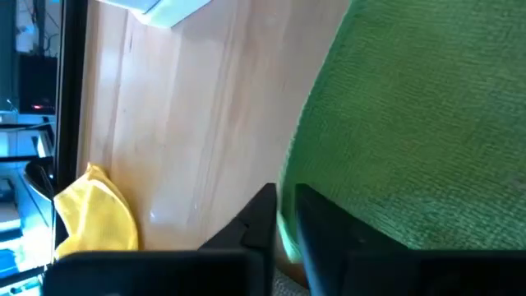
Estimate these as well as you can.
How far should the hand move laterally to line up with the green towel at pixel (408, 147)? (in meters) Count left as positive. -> -0.044
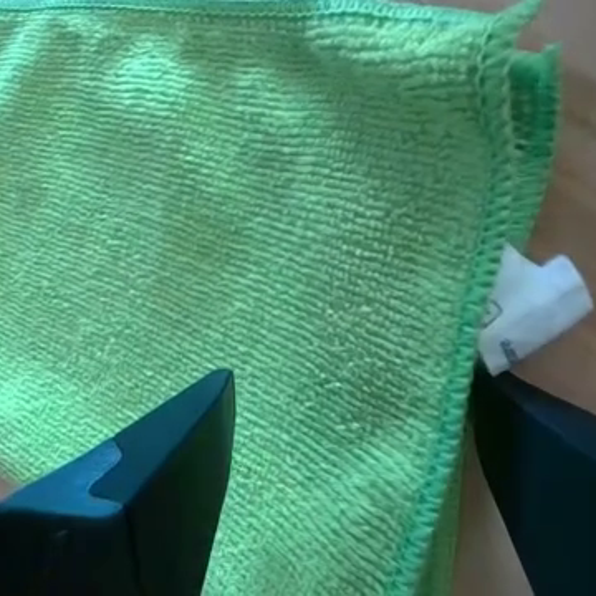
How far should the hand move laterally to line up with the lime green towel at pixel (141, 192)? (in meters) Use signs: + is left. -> 0.058
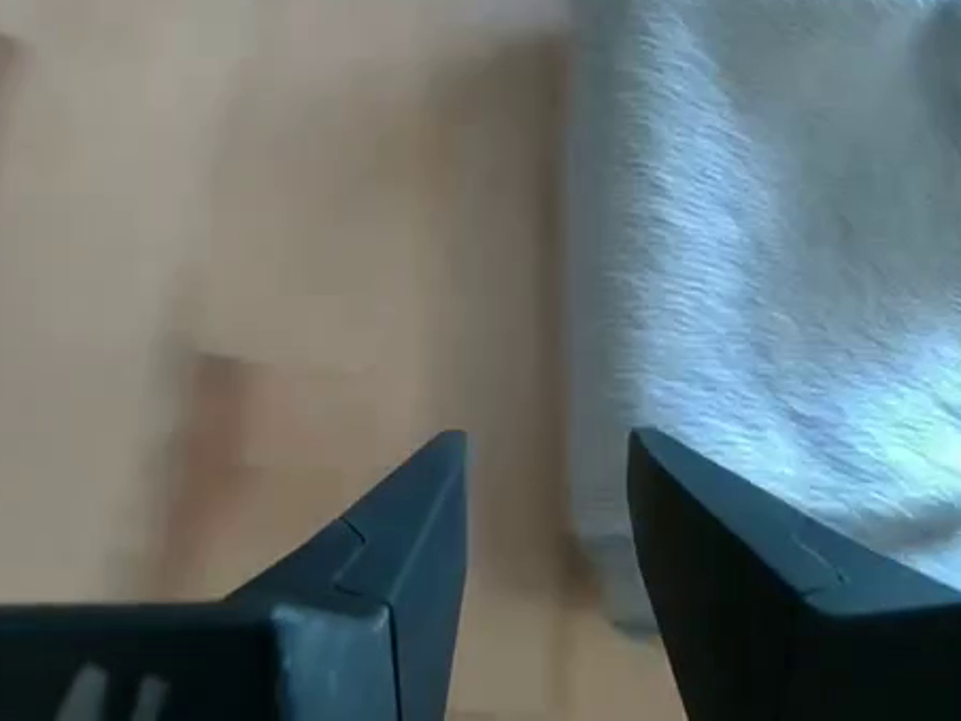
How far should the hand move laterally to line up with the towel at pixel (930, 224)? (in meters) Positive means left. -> -0.110
